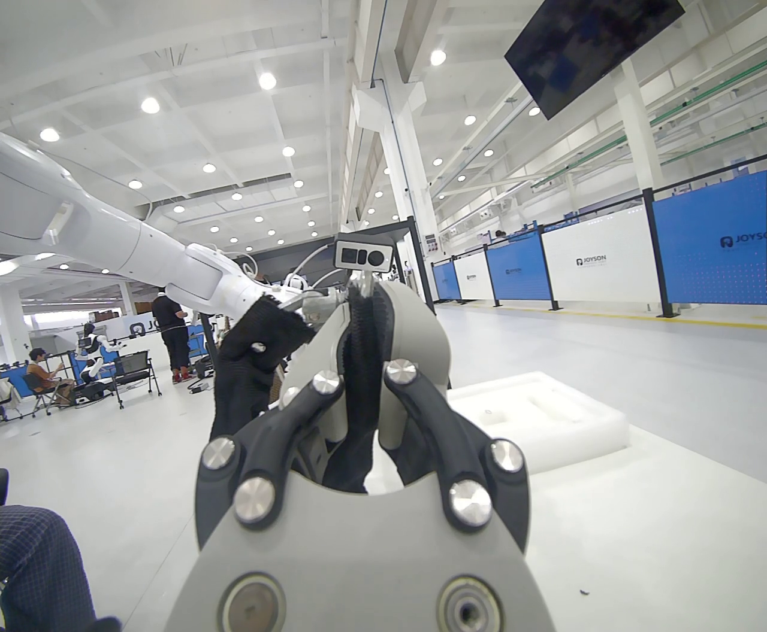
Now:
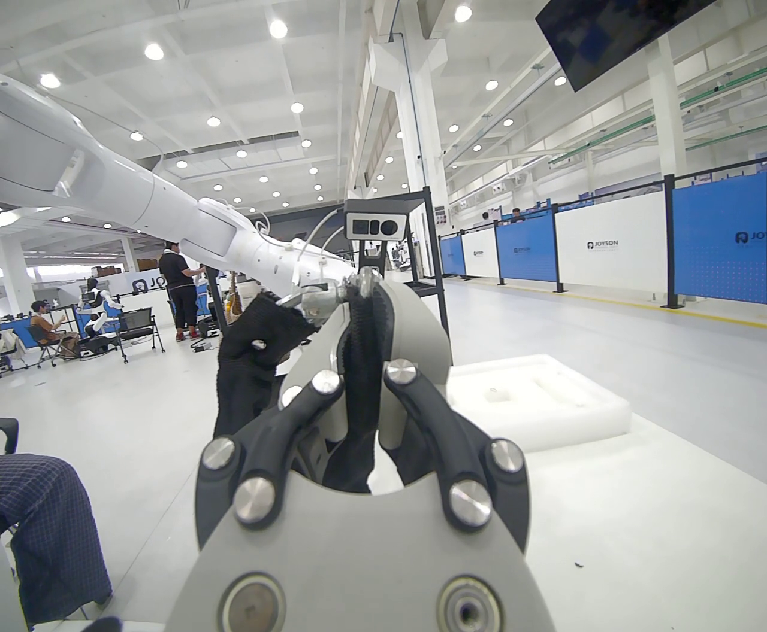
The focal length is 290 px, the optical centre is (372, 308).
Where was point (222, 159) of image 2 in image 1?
[217, 202]
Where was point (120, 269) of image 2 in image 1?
[117, 313]
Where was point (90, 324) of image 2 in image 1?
[86, 370]
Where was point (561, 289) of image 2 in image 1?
[556, 307]
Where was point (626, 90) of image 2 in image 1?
[598, 114]
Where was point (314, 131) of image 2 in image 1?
[305, 172]
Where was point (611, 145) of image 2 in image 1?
[589, 166]
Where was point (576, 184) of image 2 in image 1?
[559, 205]
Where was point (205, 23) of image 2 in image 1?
[198, 77]
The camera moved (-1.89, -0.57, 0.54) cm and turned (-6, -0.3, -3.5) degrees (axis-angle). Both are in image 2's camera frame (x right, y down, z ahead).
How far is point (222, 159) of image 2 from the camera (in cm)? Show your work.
Same point in image 1: (217, 202)
Lens distortion: small
Without the rotation = (217, 202) rotated by (6, 0.3, 3.5) degrees = (220, 157)
Shift in x = 220 - 222 = -2 px, too small to triangulate
Estimated depth ≈ 546.3 cm
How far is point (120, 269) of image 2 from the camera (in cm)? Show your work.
Same point in image 1: (117, 313)
Lens distortion: small
Without the rotation = (117, 313) rotated by (6, 0.3, 3.5) degrees = (119, 267)
Shift in y = 267 - 269 = -2 px, too small to triangulate
Estimated depth ≈ 562.1 cm
